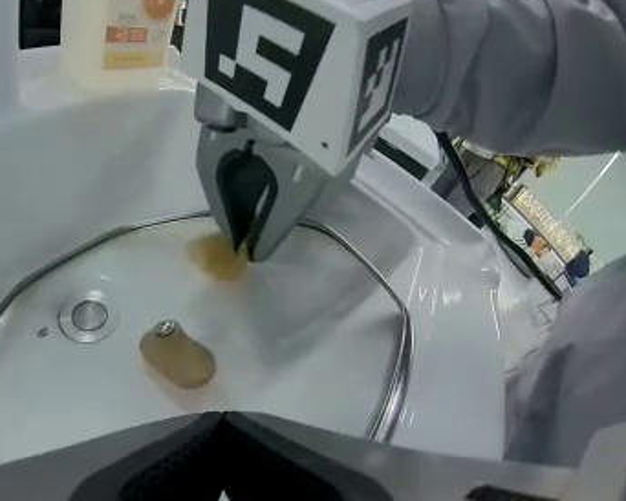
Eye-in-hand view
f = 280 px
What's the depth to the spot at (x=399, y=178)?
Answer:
about 29.2 cm
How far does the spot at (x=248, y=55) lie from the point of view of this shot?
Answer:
about 9.2 cm
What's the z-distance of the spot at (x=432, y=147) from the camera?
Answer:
about 71.3 cm
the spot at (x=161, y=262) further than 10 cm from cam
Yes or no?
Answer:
yes
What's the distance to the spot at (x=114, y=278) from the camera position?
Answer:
about 23.3 cm
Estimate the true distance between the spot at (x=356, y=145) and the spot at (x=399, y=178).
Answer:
about 19.2 cm
